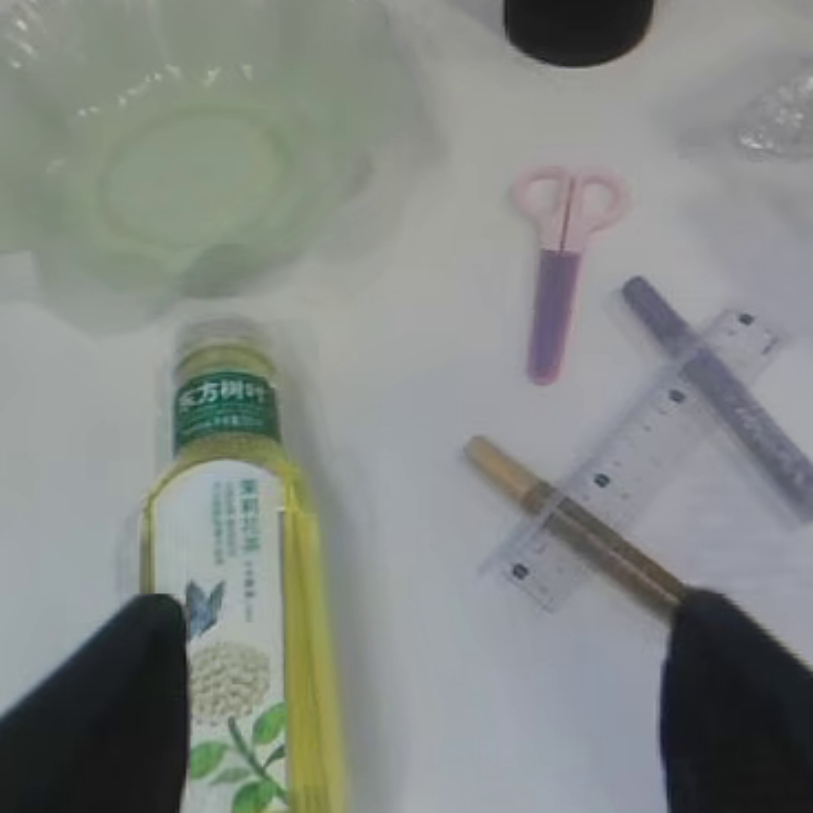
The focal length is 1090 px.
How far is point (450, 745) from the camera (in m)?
0.382
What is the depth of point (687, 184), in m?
0.519
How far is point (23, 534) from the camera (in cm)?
43.7
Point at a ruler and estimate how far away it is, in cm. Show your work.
Position in the image: (665, 422)
Edges: (613, 431), (666, 480)
Apparent size = sqrt((666 - 613)**2 + (480 - 431)**2) = 72 px
Actual size ~ 2.9 cm
Depth = focal length * actual size / apparent size = 1090 * 2.9 / 72 = 43.9 cm
